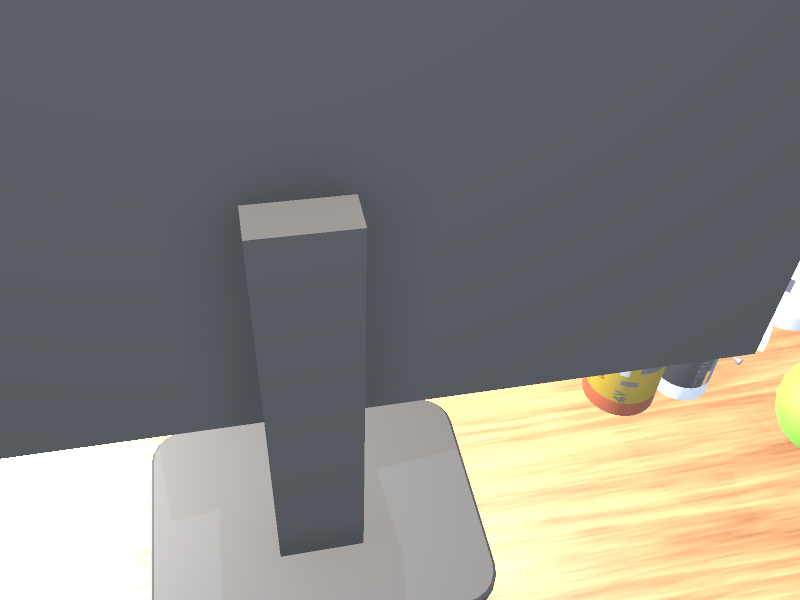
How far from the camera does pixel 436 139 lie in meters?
0.386

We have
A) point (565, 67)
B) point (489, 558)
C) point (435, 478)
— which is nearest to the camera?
point (565, 67)

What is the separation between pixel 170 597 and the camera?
1.758 feet

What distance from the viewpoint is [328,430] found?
1.560ft

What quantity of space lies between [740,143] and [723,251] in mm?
75

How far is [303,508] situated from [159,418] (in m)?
0.107

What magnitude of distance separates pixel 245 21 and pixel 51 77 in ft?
0.255

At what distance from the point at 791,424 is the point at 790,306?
140 millimetres

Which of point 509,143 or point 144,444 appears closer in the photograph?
point 509,143

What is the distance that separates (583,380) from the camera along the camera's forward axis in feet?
2.239

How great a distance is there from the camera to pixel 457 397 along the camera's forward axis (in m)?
0.673

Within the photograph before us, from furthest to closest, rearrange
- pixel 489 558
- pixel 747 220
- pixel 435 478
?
pixel 435 478 > pixel 489 558 > pixel 747 220

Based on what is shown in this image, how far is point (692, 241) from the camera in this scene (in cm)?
46.8

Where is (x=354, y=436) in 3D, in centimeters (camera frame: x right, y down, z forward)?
(-2.6, 7.7, 48.4)

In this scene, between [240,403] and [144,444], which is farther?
[144,444]

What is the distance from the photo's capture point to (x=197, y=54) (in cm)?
33.5

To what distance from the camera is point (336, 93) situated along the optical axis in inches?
14.16

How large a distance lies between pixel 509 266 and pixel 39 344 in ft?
0.793

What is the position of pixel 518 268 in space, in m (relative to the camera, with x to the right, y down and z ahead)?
(0.063, -0.017, 0.455)

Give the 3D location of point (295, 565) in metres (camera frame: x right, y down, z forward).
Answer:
(-0.068, 0.172, 0.554)

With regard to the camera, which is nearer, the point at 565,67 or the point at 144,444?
the point at 565,67

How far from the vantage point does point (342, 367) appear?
44.1cm

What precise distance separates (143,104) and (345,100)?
0.271 ft
